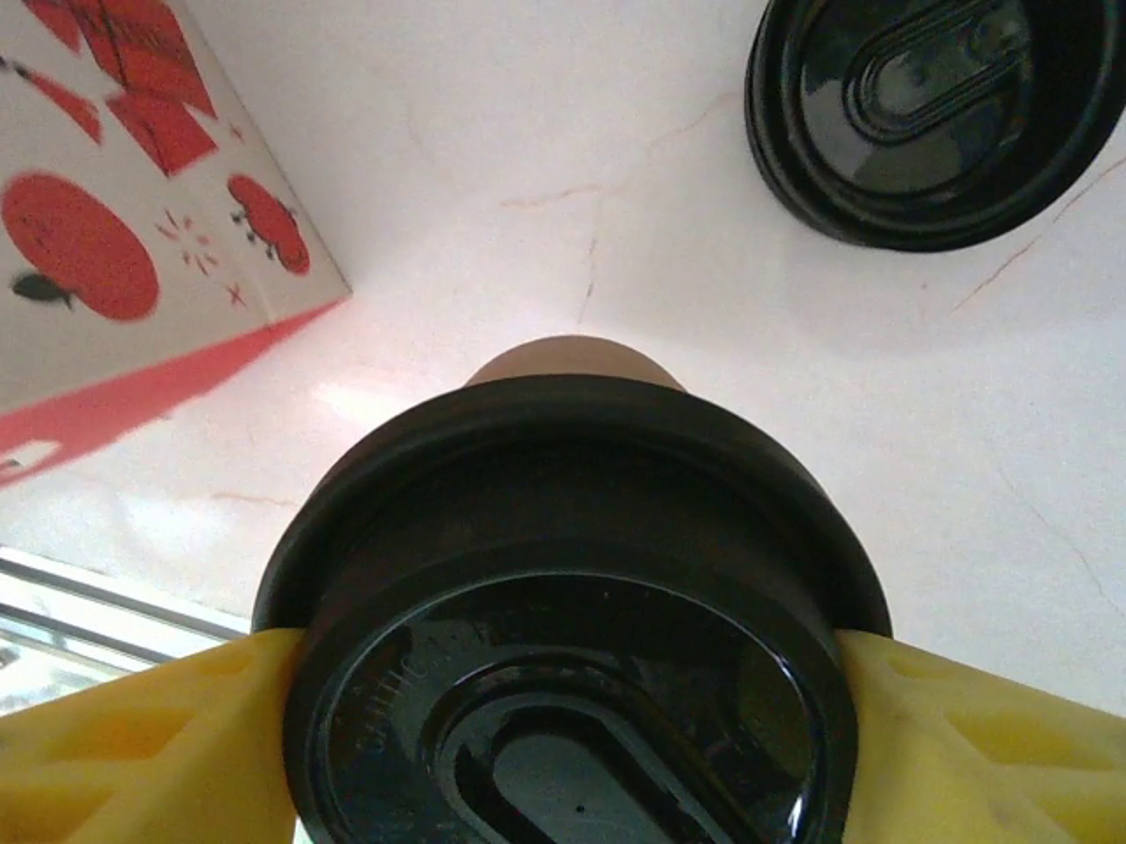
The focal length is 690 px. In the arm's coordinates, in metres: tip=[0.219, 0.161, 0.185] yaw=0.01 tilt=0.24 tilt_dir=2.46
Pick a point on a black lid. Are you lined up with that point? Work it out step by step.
Black lid: at (917, 123)
Spot straight below the gripper: (569, 669)
Gap right in the image ≈ 0.070 m
Gap up in the image ≈ 0.080 m
Image right, in the arm's axes = (cos(yaw), sin(yaw)) = (cos(0.01), sin(0.01)) = (1.000, 0.010)
Image up, in the arm's axes = (-sin(yaw), cos(yaw)) = (-0.010, 1.000)
Move = gap right · image right + gap up · image up = 0.070 · (1.000, 0.010) + 0.080 · (-0.010, 1.000) = (0.069, 0.081) m
Goal = tip + move = (0.219, 0.161) + (0.069, 0.081) = (0.288, 0.242) m
Distance to move = √(0.069² + 0.081²) = 0.106 m
Lined up (within 0.02 m)? 0.106 ≥ 0.02, so no
